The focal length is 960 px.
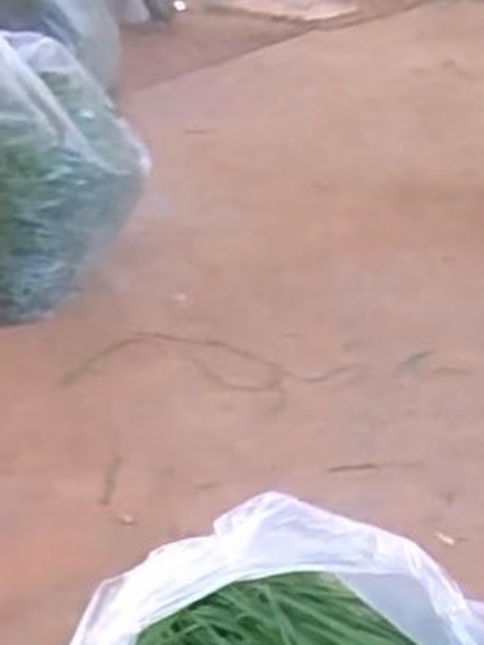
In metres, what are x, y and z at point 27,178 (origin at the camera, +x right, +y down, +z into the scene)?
(-0.375, -0.249, 1.708)

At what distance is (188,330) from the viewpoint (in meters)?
1.815

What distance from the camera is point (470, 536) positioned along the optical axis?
4.277ft

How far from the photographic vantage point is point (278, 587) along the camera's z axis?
35.44 inches

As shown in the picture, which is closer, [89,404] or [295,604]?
[295,604]

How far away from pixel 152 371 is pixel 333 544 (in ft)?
3.332

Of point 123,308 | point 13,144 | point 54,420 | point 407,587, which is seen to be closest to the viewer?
point 407,587

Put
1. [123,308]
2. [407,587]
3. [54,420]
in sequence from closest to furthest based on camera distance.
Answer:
[407,587] < [54,420] < [123,308]

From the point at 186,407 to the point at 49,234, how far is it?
1.387 ft

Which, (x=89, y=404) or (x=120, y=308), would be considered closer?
(x=89, y=404)

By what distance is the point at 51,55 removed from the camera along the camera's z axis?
6.252 ft

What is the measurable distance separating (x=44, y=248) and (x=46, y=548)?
698 millimetres

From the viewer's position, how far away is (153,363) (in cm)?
170.0

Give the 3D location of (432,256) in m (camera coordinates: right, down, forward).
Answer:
(0.421, -0.143, 2.172)

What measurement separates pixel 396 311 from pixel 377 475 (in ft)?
1.910

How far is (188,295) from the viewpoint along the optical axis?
1912 millimetres

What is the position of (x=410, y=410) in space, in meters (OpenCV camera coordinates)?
(0.283, 0.149, 1.620)

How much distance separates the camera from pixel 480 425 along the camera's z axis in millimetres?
1566

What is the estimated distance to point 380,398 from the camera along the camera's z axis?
1658 millimetres

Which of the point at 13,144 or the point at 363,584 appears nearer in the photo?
the point at 363,584

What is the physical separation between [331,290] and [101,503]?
2.768ft

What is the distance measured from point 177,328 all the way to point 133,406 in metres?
0.279

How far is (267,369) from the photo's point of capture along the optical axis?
1698 mm
